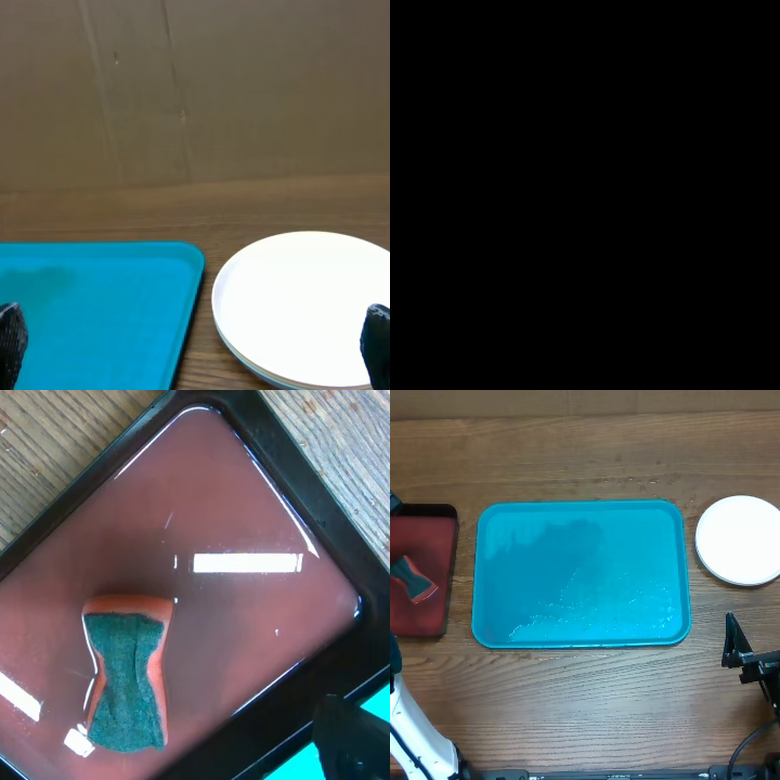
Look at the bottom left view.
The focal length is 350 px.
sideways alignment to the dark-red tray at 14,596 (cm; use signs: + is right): -8.1
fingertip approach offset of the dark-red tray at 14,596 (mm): 122
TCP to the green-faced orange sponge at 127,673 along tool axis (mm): 89
